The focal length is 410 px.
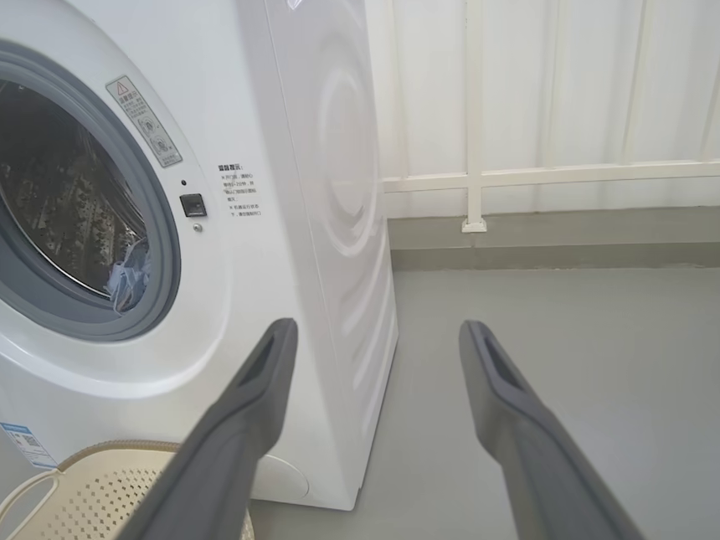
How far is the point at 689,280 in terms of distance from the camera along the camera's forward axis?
3.327 ft

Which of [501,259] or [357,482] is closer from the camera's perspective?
[357,482]

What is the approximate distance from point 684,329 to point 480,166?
0.67 metres

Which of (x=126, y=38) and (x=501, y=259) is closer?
(x=126, y=38)

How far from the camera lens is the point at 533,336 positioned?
0.91m

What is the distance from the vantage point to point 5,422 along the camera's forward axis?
0.65 metres

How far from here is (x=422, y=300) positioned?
1118mm

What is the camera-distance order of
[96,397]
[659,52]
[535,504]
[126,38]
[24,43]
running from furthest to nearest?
1. [659,52]
2. [96,397]
3. [24,43]
4. [126,38]
5. [535,504]

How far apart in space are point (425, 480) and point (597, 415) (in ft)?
1.06

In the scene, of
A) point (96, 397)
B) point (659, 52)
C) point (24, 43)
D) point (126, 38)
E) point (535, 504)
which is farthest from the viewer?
point (659, 52)

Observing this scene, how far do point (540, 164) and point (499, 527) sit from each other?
40.15 inches

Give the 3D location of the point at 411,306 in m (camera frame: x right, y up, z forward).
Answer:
(0.137, -0.099, 1.092)

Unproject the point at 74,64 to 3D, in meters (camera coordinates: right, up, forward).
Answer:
(-0.251, 0.181, 0.370)

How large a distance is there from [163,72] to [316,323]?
0.27 m

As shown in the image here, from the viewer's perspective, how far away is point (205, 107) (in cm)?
34.2

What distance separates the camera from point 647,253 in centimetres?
108.9

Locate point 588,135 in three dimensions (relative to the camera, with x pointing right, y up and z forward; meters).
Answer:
(0.643, 0.379, 1.160)

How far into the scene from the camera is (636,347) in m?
0.82

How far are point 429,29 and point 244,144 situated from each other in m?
0.99

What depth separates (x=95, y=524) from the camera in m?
0.58

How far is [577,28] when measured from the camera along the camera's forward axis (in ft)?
3.49

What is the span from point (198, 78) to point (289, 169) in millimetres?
100

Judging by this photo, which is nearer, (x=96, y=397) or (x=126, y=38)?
(x=126, y=38)
